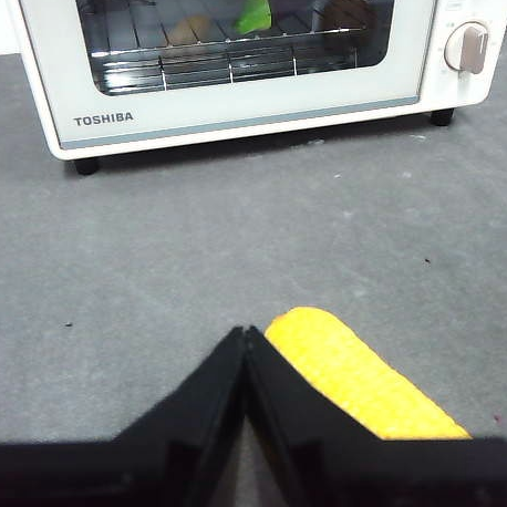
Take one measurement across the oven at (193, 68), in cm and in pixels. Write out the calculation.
Physical span ≈ 35.7 cm
Edge pixels: (26, 68), (494, 68)
Span in pixels = 494 − 26 = 468 px
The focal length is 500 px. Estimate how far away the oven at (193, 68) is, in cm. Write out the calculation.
Depth = focal length × physical span / span in pixels = 500 × 35.7 / 468 = 38.1 cm
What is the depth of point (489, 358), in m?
0.258
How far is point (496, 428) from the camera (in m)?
0.227
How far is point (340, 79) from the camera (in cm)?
39.4
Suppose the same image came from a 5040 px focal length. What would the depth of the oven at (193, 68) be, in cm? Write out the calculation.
Depth = focal length × physical span / span in pixels = 5040 × 35.7 / 468 = 384.5 cm
